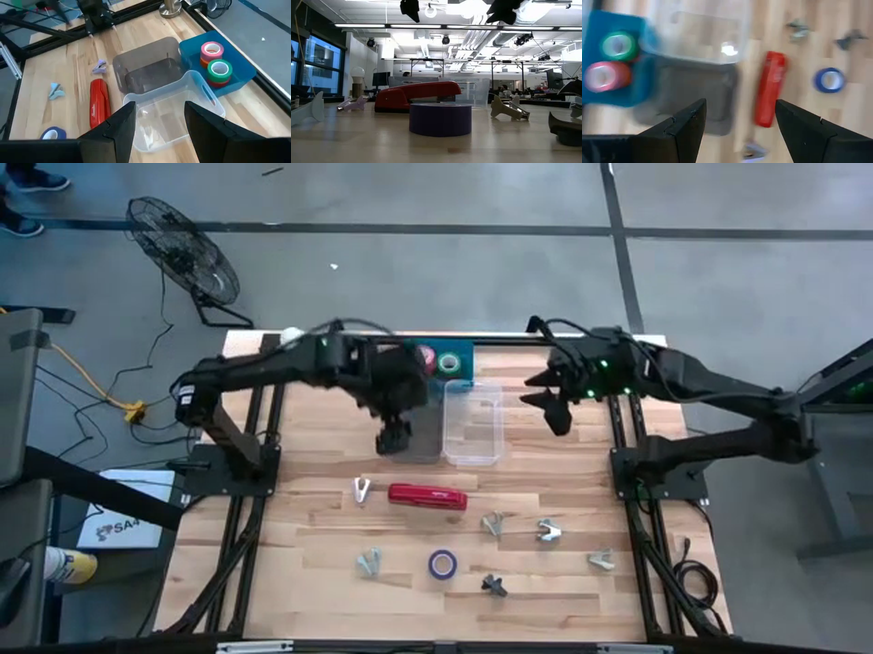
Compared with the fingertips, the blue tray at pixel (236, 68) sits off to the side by 9.2 inches right.
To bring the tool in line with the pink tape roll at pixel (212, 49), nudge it right.
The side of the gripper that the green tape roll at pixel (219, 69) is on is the right.
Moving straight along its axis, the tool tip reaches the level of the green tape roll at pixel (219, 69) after 11.2 inches.
